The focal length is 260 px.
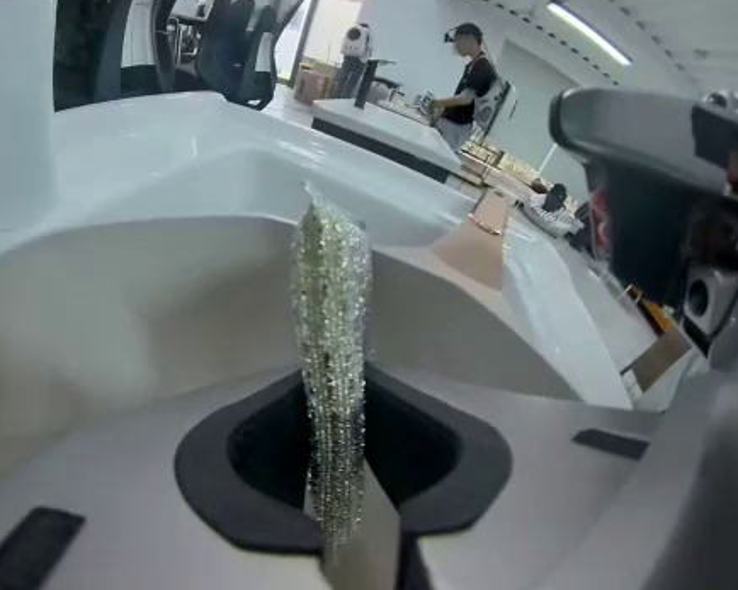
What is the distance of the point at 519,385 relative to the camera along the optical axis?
0.127m

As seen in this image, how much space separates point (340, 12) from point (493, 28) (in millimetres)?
2604

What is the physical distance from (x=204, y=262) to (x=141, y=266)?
0.034 m

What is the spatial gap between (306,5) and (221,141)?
5264 mm

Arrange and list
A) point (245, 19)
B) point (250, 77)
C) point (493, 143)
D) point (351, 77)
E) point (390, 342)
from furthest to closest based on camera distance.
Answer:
point (493, 143) → point (351, 77) → point (250, 77) → point (245, 19) → point (390, 342)

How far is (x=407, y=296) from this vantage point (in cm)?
14.7

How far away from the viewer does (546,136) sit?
12.619 ft

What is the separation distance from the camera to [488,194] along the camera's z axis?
0.249 m

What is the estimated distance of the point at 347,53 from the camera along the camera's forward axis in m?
2.243

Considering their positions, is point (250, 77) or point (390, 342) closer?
point (390, 342)

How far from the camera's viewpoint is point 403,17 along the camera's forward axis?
251.1 cm

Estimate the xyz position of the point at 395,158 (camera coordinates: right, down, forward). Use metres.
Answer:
(0.073, -0.337, 0.584)

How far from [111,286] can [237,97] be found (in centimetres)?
96.7

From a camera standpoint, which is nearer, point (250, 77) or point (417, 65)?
point (250, 77)

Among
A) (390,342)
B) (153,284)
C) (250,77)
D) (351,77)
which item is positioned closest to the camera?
(153,284)

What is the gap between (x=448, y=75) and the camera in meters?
3.086

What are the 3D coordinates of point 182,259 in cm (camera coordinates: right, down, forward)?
(-10.0, -1.6, 11.6)

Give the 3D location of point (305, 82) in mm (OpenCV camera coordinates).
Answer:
(-893, -3158, 2926)

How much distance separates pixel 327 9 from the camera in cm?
262.6

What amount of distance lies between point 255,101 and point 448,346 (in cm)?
113.7

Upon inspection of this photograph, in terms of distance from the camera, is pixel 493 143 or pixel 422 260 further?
pixel 493 143

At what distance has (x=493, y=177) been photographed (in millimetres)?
4225

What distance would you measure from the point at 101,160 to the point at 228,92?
34.08 inches
